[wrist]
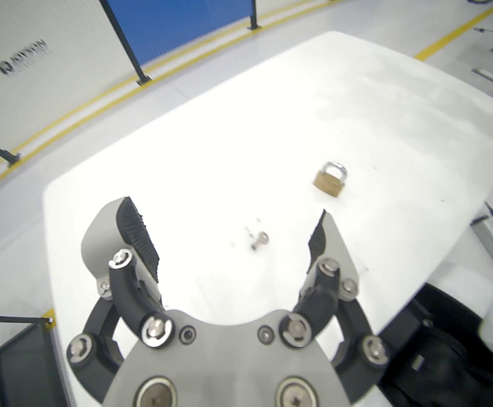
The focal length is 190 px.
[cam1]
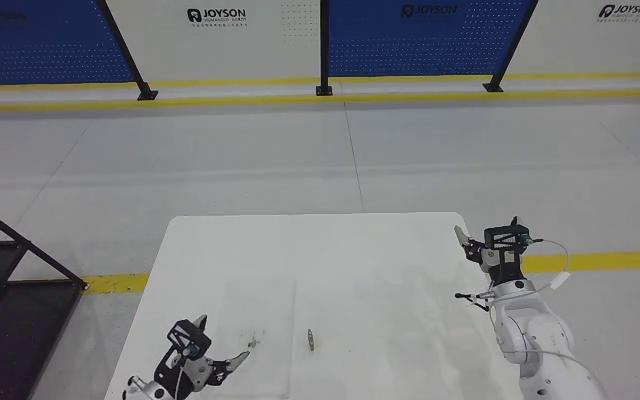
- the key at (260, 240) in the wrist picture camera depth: 279 millimetres.
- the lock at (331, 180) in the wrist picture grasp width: 44 millimetres.
